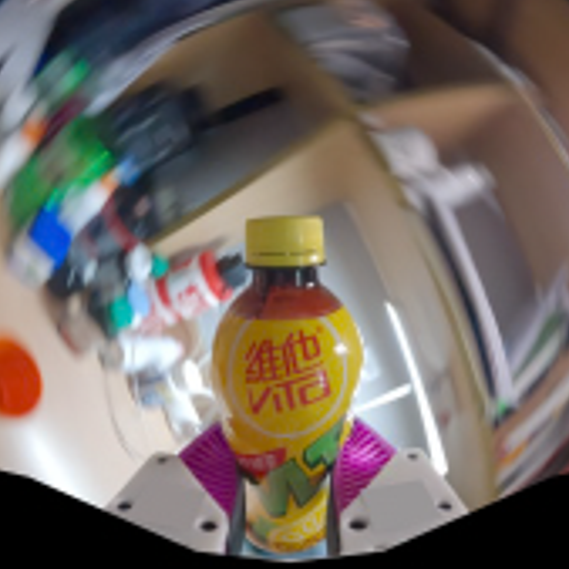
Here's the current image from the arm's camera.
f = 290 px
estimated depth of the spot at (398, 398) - 61 cm.
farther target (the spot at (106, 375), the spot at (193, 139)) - The spot at (193, 139).
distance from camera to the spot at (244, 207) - 45 cm.
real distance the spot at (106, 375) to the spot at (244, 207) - 34 cm.
